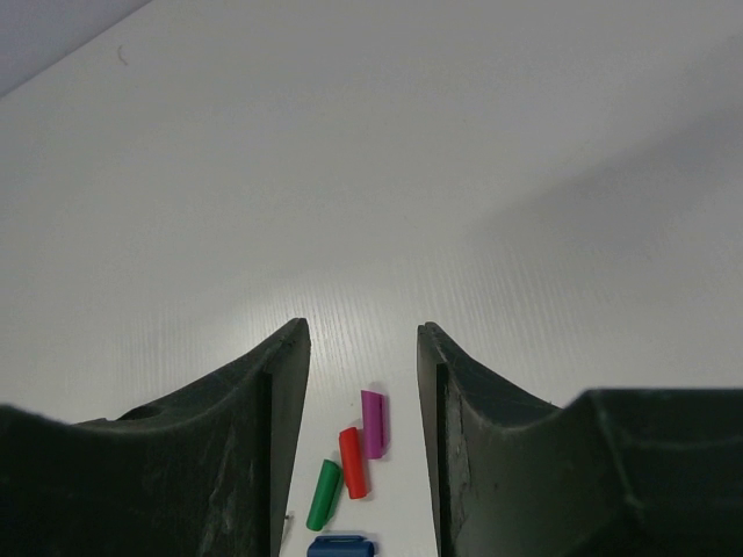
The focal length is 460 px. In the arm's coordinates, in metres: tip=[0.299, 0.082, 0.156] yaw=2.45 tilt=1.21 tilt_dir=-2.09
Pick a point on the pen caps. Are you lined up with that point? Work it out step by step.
Pen caps: at (352, 462)
Spot straight below the gripper: (473, 366)
Error right in the picture: about -0.077 m
Error up in the picture: about -0.057 m
Picture right, in the arm's axes = (cos(yaw), sin(yaw)) = (cos(2.45), sin(2.45)) = (-0.770, 0.638)
Picture up, in the arm's axes = (-sin(yaw), cos(yaw)) = (-0.638, -0.770)
Move = error right * picture right + error up * picture up = -0.077 * (-0.770, 0.638) + (-0.057) * (-0.638, -0.770) = (0.096, -0.005) m
New position = tip + move = (0.299, 0.082) + (0.096, -0.005) = (0.395, 0.077) m
Length of the move = sqrt(0.096^2 + (-0.005)^2) = 0.096 m
Lined up (within 0.02 m)? 0.096 >= 0.02, so no
